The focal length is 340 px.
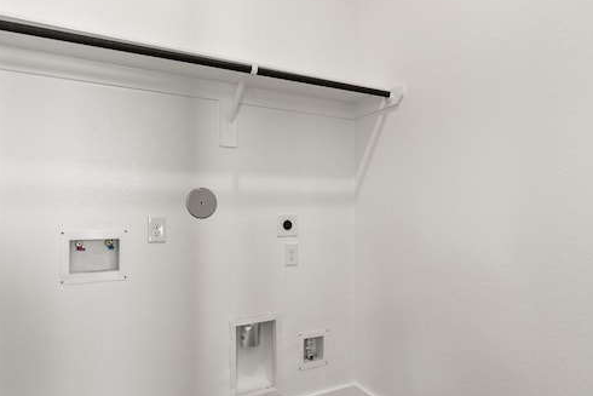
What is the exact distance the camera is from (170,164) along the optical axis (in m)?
1.58

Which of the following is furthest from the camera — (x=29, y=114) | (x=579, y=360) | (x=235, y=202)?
(x=235, y=202)

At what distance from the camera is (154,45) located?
4.34ft

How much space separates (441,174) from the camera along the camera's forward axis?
1572 mm

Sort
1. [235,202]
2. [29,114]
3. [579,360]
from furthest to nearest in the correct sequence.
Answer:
[235,202] > [29,114] > [579,360]

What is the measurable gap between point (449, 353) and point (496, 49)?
1265 mm

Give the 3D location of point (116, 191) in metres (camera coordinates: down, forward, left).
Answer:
(-0.02, 1.47, 0.79)

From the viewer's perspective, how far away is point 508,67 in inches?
52.6

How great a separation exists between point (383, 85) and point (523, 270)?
117 centimetres

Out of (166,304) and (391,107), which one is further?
(391,107)

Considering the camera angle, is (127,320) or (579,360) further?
(127,320)

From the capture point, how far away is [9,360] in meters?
1.24

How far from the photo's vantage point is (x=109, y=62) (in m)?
1.47

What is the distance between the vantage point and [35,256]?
131 cm

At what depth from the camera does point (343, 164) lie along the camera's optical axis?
2079mm

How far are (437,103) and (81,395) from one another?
2.00 meters

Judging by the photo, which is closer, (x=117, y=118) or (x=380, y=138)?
(x=117, y=118)

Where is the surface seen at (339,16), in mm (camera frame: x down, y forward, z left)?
(-1077, 2121, -253)

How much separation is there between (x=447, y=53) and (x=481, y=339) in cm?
123

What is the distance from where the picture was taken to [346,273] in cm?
205

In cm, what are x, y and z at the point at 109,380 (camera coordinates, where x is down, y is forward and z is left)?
(79, 140, 81)

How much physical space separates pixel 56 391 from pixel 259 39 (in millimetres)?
1888

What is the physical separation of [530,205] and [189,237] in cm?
141
